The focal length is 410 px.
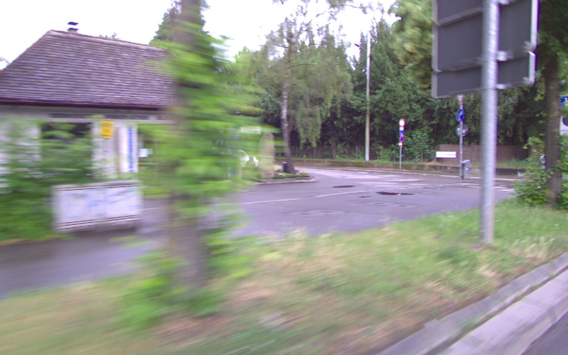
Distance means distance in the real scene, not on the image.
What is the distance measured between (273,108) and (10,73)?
28658mm

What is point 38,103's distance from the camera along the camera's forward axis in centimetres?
1219

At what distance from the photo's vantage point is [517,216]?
28.7ft

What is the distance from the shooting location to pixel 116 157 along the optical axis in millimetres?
2793

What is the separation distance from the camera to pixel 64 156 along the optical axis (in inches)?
268

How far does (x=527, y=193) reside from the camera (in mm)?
11143

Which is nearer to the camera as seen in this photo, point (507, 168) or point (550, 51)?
point (550, 51)

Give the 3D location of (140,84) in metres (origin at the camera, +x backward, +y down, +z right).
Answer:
(-15.58, -3.56, -5.67)

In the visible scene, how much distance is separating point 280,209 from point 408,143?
24.8 m

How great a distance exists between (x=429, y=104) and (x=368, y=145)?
564 cm

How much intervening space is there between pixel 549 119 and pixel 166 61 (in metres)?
10.6

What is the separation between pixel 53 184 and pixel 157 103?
30.1 ft

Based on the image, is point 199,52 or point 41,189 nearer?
point 199,52

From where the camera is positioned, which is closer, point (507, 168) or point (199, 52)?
point (199, 52)

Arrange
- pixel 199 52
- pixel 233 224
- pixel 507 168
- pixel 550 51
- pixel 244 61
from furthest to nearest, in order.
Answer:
pixel 507 168 > pixel 550 51 > pixel 233 224 > pixel 244 61 > pixel 199 52

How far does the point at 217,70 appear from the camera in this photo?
319 centimetres

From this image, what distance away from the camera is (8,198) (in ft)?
19.3

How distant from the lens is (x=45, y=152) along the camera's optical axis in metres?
6.44

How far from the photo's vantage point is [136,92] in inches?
592

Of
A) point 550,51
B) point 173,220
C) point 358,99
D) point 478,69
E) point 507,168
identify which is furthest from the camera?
point 358,99

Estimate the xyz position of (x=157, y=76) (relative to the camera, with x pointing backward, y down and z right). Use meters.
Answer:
(-16.44, -4.05, -5.24)

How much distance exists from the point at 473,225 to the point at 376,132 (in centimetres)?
3001

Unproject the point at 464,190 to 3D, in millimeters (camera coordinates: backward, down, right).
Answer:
(-16830, 482, 7031)
